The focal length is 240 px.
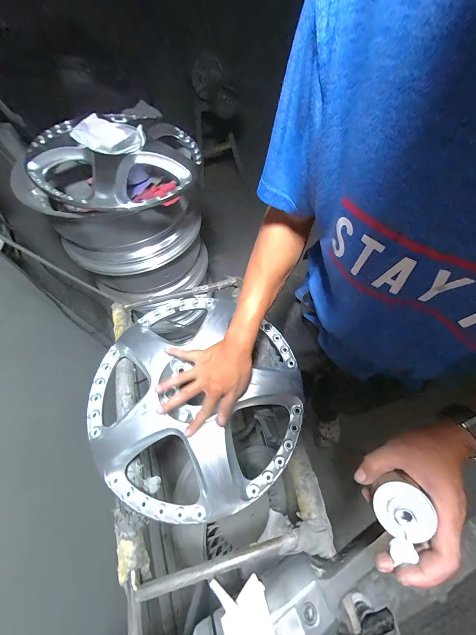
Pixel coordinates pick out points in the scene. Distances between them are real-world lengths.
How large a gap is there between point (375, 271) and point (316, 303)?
0.660 ft

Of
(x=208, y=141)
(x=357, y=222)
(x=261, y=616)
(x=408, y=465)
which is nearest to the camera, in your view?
(x=357, y=222)

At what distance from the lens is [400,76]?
6.17 inches

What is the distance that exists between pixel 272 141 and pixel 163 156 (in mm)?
443

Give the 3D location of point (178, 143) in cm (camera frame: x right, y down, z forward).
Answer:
(-17.6, -51.8, 70.0)

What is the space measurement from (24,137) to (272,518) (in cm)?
159.3

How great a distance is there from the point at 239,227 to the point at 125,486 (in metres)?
1.80

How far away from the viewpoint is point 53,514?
2.029 feet

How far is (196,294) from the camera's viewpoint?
64.6 centimetres

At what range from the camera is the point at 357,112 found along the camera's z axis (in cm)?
18.7

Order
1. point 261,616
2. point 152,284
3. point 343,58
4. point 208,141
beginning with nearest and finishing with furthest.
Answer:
1. point 343,58
2. point 261,616
3. point 152,284
4. point 208,141

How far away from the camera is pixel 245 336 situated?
41.2 centimetres

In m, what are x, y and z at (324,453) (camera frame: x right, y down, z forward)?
(0.368, 0.576, 1.002)

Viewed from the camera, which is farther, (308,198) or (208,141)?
(208,141)

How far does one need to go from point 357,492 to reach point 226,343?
92.4 centimetres

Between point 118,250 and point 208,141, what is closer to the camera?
point 118,250

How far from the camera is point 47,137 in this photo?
0.62 metres

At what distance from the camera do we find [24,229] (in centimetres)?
89.0

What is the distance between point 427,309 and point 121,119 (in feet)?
2.90

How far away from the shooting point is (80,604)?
539 mm

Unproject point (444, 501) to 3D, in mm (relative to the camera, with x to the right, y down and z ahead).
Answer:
(218, 194, 249)

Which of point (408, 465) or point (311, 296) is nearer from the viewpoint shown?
point (408, 465)

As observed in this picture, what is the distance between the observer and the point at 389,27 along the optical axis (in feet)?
0.49
